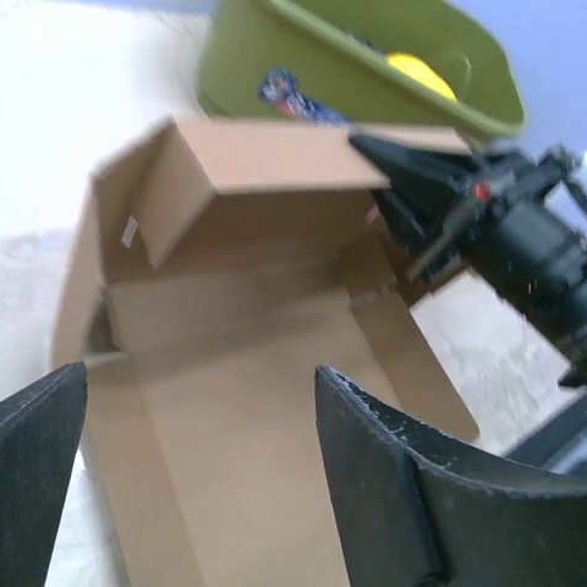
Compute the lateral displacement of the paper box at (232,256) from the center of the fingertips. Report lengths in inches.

0.7 inches to the right

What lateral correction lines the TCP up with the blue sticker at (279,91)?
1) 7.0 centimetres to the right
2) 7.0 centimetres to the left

1) 7.0 centimetres to the right

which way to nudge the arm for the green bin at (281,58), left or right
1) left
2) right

2) right

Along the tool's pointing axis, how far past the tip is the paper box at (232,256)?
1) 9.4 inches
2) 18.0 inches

1) 9.4 inches

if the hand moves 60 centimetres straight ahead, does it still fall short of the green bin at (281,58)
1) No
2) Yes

1) No

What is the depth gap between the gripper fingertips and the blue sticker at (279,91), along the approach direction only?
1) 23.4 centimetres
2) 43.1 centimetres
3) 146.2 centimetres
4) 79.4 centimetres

2) 43.1 centimetres

